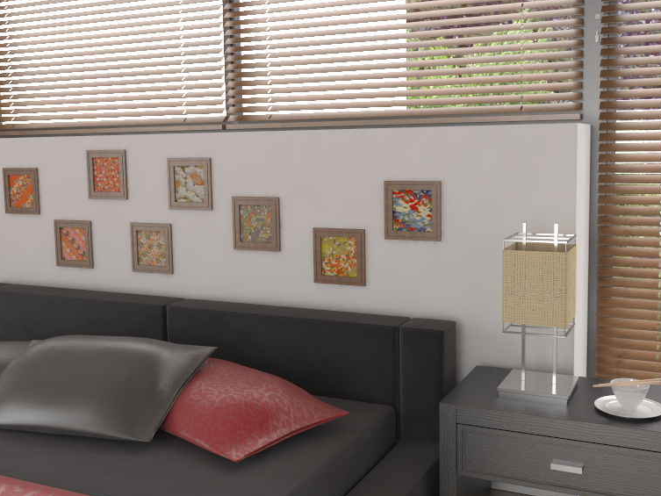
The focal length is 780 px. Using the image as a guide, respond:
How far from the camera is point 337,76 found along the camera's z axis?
2990 millimetres

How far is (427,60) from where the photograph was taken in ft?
9.31

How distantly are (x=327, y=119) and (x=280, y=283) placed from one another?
680 millimetres

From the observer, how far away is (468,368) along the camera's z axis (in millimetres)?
2611

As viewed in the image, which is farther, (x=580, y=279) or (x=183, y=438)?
(x=580, y=279)

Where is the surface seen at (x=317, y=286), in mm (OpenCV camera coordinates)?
(-47, 139, 2820)

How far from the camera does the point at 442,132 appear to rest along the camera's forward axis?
2.54 meters

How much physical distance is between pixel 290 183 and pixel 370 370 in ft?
2.42

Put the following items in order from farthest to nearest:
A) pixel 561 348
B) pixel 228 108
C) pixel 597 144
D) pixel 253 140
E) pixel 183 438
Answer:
pixel 228 108 > pixel 253 140 > pixel 597 144 > pixel 561 348 > pixel 183 438

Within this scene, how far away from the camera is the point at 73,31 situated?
3515 mm

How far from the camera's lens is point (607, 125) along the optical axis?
258 cm

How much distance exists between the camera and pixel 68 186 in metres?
3.28

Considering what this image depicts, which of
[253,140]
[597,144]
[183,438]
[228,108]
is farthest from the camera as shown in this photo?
[228,108]

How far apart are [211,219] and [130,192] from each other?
0.40m

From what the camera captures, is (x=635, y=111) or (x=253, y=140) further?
(x=253, y=140)

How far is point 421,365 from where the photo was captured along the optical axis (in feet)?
8.13

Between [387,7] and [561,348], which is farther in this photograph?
[387,7]

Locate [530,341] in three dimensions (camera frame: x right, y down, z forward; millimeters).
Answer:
(643, 299, 2507)

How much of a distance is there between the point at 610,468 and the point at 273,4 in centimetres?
213

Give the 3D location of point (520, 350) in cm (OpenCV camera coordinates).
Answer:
(62, 33, 253)

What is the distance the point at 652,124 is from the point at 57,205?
93.0 inches

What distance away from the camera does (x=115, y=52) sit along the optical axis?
3.42 meters

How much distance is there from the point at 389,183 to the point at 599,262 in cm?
77
